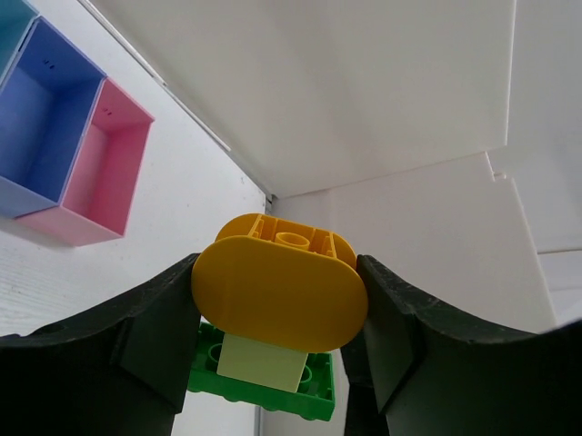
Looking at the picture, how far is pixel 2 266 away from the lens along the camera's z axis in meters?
0.328

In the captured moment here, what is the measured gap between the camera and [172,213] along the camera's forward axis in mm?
559

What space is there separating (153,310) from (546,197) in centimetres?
120.7

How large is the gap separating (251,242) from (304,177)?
78.8 centimetres

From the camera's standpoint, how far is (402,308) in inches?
3.47

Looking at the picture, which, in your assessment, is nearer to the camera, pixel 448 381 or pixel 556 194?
pixel 448 381

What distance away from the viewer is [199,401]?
0.538 m

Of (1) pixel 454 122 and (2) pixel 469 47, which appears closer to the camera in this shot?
(2) pixel 469 47

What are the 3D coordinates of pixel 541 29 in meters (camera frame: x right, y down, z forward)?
(0.414, -0.324, 0.589)

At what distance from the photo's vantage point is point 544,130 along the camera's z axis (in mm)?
787

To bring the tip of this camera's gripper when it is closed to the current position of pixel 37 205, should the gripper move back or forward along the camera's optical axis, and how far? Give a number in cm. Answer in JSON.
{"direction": "forward", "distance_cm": 16.4}

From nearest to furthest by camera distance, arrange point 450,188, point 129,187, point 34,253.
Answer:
point 34,253
point 129,187
point 450,188

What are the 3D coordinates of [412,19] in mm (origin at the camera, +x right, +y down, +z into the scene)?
(178, -305, 528)

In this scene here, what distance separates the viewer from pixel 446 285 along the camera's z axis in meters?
0.712

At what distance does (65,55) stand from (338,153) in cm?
55.7

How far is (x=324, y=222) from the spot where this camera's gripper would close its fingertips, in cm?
74.5

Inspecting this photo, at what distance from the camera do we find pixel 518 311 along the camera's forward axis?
2.126 feet

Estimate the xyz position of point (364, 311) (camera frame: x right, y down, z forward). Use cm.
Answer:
(2.4, 3.0, 12.2)

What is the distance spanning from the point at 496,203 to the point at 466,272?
164 mm

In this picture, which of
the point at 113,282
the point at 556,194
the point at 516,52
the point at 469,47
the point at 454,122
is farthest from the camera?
the point at 556,194

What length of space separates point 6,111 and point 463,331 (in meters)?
0.449

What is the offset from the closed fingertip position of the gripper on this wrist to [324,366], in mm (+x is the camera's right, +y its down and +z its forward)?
(19, 46, 4)

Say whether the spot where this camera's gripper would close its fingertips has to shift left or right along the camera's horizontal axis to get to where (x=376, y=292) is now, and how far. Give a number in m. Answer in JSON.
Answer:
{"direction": "right", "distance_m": 0.032}

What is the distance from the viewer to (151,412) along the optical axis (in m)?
0.093

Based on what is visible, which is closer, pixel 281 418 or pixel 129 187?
pixel 129 187

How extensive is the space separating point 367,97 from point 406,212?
0.283 metres

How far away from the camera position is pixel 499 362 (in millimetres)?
47
